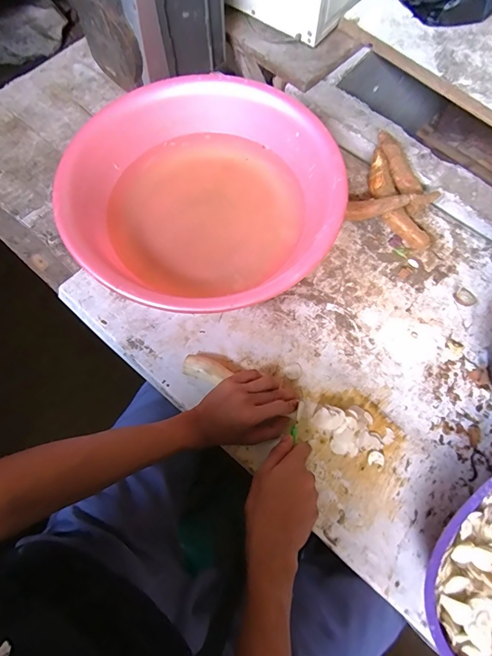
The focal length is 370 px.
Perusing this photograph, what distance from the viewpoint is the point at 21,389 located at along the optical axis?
1.140 m

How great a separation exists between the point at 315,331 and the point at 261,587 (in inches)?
13.52

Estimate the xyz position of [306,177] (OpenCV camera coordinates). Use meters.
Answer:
(0.098, -0.244, 0.599)

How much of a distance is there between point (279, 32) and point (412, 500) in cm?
91.9

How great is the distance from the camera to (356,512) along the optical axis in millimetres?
489

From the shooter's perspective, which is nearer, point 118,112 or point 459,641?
point 459,641

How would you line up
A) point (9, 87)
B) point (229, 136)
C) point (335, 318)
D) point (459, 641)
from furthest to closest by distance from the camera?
point (9, 87)
point (229, 136)
point (335, 318)
point (459, 641)

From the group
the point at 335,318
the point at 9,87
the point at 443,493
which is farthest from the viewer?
the point at 9,87

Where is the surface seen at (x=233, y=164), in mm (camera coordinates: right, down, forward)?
(-22, -290, 652)

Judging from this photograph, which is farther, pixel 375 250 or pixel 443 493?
pixel 375 250

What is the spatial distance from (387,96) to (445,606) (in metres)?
1.114

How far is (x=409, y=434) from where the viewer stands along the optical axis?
521 millimetres

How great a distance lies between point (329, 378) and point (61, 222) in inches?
17.33

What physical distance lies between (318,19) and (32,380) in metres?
1.194

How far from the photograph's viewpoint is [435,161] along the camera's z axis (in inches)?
26.76

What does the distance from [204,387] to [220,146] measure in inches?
17.03

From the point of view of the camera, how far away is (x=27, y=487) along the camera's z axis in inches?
12.31

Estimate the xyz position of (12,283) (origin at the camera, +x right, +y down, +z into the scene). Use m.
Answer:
(-0.785, -0.148, 1.239)

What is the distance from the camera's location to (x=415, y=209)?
2.059 ft

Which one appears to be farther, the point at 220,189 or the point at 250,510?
the point at 220,189

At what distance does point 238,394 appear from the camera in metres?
0.478

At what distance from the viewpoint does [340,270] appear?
0.615 m

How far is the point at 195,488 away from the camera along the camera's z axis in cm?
67.2
